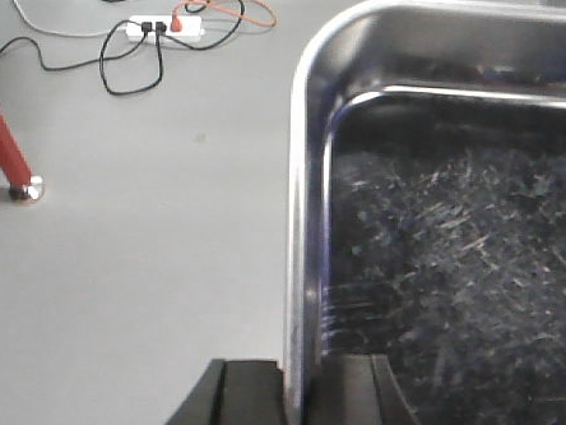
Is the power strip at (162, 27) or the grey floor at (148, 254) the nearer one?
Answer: grey floor
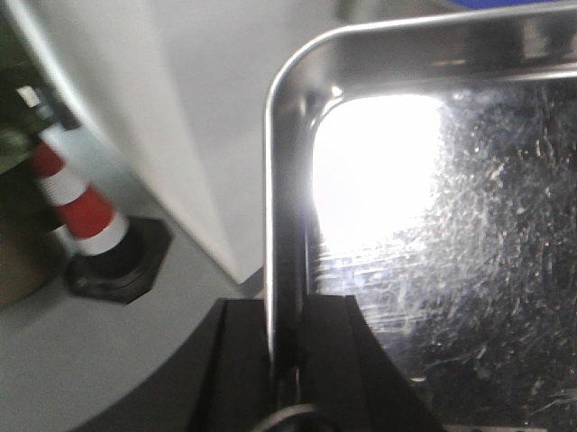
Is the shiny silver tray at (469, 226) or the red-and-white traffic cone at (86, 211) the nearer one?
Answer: shiny silver tray
